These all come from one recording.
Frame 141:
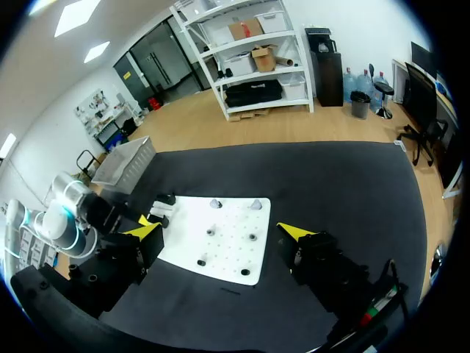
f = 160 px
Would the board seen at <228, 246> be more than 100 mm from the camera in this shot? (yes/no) Yes
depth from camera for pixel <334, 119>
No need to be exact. 1359 mm
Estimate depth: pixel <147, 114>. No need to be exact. 4380 mm
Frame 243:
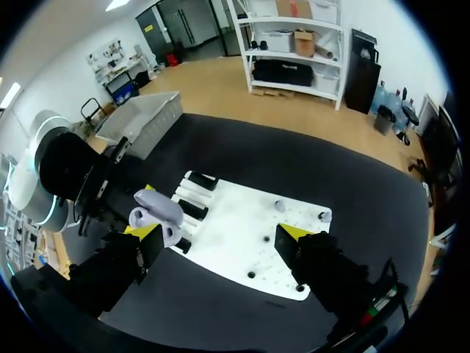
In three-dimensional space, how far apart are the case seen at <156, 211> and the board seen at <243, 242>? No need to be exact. 159 mm
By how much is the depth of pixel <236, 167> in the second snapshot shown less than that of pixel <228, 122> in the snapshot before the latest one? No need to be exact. 1742 mm
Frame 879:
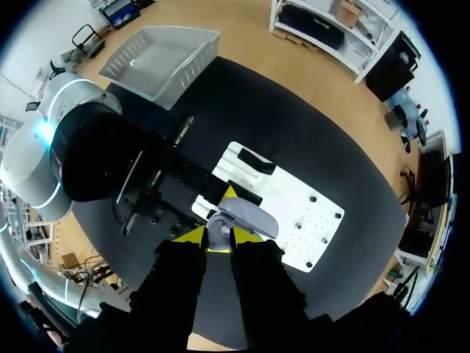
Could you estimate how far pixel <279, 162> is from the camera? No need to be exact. 296 mm
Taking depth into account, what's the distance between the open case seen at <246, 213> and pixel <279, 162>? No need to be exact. 220 mm
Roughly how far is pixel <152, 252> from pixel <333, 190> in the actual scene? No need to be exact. 429 mm
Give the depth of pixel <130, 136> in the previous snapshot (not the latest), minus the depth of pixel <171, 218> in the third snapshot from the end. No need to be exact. 181 mm
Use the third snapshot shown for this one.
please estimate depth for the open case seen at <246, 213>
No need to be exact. 102 mm
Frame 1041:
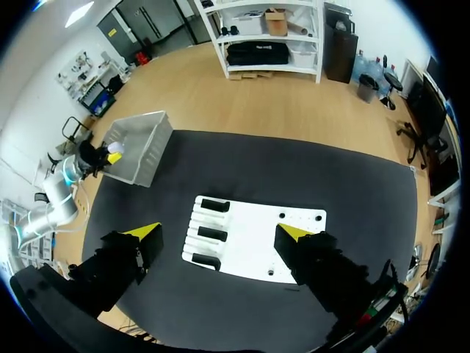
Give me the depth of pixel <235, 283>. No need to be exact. 268 mm
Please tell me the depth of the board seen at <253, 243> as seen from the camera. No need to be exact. 289 mm
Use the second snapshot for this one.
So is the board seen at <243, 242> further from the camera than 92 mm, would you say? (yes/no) Yes
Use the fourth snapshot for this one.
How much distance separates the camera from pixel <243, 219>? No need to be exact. 315 mm
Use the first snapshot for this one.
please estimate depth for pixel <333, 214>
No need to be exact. 213 mm
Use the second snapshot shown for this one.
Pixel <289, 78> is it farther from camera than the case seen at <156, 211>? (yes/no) Yes
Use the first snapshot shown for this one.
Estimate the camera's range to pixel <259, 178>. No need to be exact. 327 mm
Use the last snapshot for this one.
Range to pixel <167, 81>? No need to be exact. 2185 mm
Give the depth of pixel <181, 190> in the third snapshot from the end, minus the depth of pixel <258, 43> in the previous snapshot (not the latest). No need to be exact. -872 mm
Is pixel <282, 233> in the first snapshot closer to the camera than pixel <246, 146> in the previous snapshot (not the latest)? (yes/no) Yes
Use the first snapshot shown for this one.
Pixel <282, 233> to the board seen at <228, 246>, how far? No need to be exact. 182 mm
